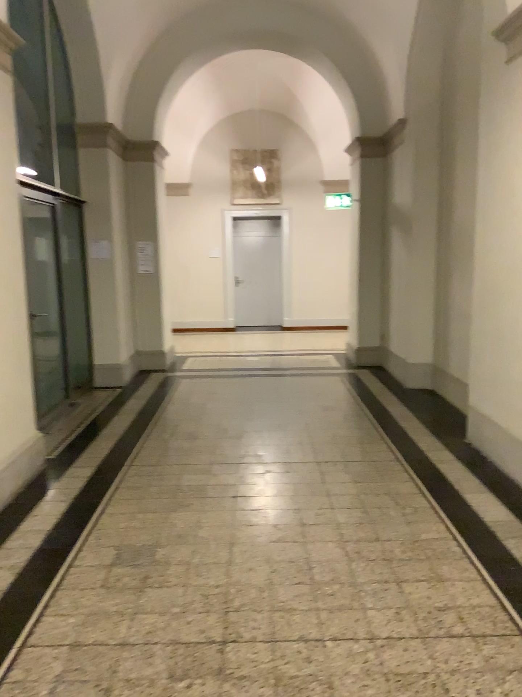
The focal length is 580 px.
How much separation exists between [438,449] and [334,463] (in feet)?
2.80

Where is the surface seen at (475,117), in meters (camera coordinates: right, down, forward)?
(1.65, -1.71, 4.42)

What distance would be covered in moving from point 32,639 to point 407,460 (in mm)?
2815

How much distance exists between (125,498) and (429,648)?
210 centimetres

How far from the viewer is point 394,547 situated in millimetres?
3045

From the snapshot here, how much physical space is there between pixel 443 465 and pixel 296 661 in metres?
2.27

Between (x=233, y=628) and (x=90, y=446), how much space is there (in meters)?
2.68

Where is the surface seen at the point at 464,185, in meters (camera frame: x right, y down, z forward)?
(1.65, -1.25, 4.63)

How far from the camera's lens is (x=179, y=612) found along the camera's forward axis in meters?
2.52

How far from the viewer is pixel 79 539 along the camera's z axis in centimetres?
315

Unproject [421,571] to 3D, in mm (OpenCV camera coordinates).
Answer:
(786, 1123, 2811)

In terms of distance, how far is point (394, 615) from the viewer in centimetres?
248

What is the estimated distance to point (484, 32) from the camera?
4316 millimetres

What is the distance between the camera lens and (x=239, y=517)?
134 inches

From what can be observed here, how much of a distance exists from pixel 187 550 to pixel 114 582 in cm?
43

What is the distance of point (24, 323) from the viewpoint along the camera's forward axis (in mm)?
3859

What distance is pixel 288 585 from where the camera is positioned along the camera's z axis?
2.71m

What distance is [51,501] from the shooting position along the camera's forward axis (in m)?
3.70
